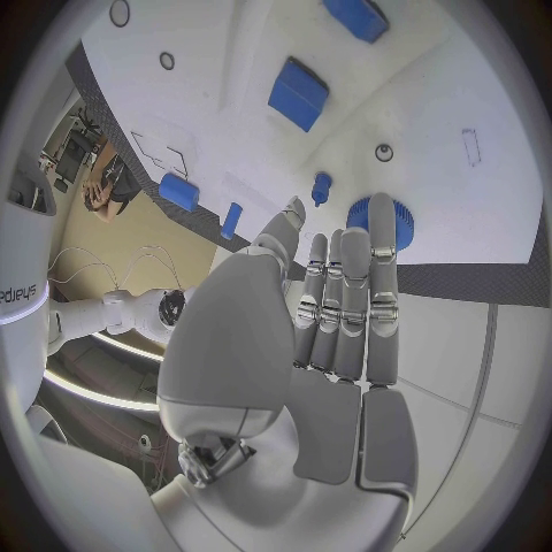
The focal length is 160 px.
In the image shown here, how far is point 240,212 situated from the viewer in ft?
0.620

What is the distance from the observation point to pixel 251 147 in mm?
108

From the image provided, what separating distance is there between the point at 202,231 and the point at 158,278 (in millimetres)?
1137

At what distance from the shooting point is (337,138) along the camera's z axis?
7.7 cm

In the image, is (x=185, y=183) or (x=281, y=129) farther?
(x=185, y=183)

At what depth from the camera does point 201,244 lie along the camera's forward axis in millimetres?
1527

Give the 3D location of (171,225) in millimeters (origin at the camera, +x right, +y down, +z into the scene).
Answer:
(-1083, -423, 1342)

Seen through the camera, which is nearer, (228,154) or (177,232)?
(228,154)

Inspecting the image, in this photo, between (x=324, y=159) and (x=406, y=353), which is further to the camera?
(x=406, y=353)

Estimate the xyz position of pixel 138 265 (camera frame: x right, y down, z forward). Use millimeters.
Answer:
(-1347, -100, 1149)

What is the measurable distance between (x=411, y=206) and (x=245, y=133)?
0.132 meters

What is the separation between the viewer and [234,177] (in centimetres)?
15.5

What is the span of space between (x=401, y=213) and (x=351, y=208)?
1.73 inches

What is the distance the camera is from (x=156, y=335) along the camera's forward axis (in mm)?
296

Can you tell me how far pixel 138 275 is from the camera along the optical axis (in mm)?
1146

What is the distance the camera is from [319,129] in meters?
0.072

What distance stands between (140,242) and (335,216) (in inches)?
69.84

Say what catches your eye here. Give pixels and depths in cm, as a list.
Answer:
- blue ribbed disc (403, 225): 9.5 cm
